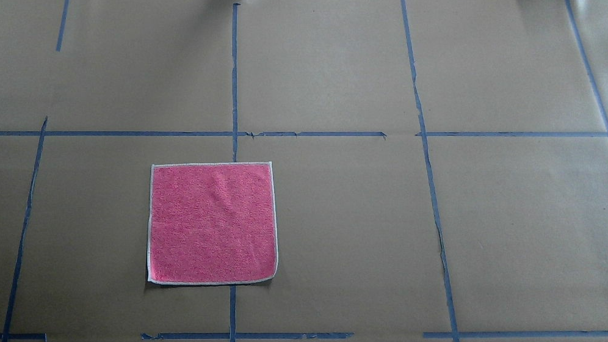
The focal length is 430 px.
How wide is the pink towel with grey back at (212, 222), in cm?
24.7
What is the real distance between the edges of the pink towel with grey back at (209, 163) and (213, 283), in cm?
23.9
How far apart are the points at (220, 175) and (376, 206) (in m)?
0.318
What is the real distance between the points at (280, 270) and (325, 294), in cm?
9.2
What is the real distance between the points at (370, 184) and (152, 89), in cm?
50.5
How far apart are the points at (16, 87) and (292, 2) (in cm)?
66.1
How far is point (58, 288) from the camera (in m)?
0.783
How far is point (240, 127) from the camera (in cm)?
90.1
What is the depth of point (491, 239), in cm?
82.2
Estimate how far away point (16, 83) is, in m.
0.934
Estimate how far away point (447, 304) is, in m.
0.779
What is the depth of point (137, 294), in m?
0.783
